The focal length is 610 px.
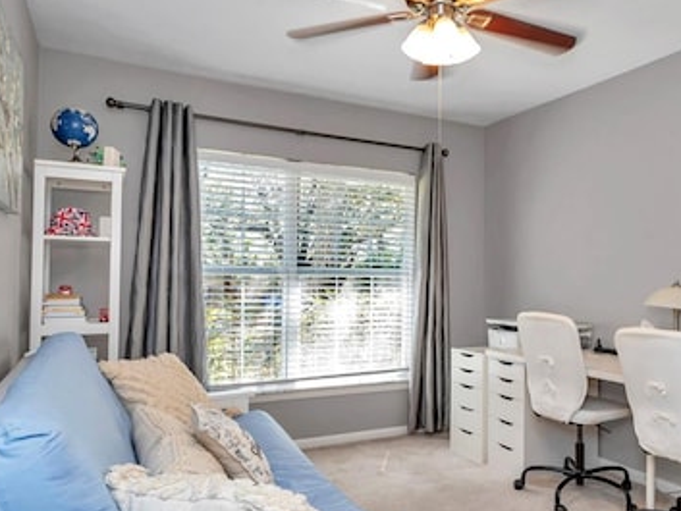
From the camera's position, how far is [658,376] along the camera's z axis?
230 cm

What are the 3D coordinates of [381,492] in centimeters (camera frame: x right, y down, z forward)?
(23, 129, 327)

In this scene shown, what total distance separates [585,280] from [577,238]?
0.95 feet

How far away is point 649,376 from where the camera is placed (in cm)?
235

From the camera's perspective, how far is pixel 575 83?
371cm

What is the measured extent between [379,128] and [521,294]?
1620mm

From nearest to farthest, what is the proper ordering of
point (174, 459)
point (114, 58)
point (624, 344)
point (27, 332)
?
point (174, 459) < point (624, 344) < point (27, 332) < point (114, 58)

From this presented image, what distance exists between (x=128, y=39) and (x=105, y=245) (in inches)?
44.6

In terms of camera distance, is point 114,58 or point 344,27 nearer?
point 344,27

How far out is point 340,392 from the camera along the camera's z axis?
4299 millimetres

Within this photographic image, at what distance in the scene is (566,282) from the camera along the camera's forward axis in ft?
12.8

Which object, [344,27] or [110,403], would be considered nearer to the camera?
[110,403]

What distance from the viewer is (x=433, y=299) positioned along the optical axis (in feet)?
14.6

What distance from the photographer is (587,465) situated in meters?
3.53

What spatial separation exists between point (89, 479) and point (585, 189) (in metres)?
3.43

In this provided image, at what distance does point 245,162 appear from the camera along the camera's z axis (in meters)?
4.13

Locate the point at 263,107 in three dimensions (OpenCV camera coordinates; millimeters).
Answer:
(-483, -982, 4170)

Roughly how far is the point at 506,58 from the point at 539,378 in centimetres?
180

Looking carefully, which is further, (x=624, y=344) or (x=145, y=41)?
(x=145, y=41)

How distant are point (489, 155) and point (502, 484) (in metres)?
2.60

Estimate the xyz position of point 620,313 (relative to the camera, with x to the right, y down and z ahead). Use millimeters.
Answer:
(1698, 352, 3451)

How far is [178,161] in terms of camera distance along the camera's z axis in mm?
3816

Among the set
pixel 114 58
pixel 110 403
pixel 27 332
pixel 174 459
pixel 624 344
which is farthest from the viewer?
pixel 114 58
